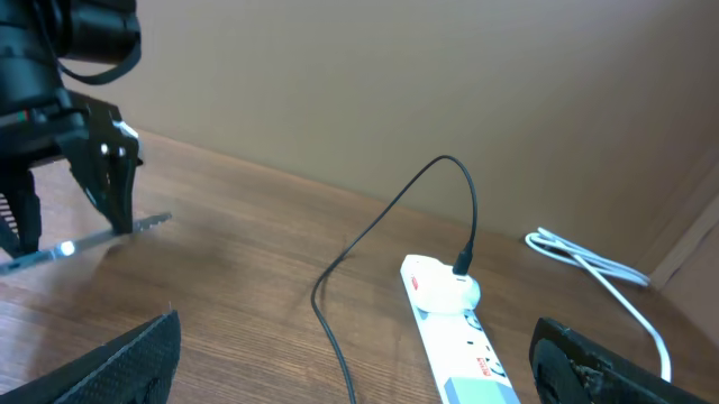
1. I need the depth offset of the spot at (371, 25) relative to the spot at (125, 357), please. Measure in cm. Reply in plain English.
The spot at (371, 25) is farther by 46.8 cm.
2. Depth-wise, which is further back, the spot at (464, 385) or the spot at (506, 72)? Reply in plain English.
The spot at (506, 72) is further away.
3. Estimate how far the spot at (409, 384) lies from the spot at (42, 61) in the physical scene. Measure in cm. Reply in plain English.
Somewhere around 37.8 cm.
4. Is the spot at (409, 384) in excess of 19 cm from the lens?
yes
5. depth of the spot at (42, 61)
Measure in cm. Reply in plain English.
I'd estimate 25.5 cm.
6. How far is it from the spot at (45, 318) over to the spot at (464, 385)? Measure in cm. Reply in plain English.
Roughly 33.3 cm in a straight line.
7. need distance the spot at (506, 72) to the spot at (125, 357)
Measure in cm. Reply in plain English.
roughly 60.0 cm
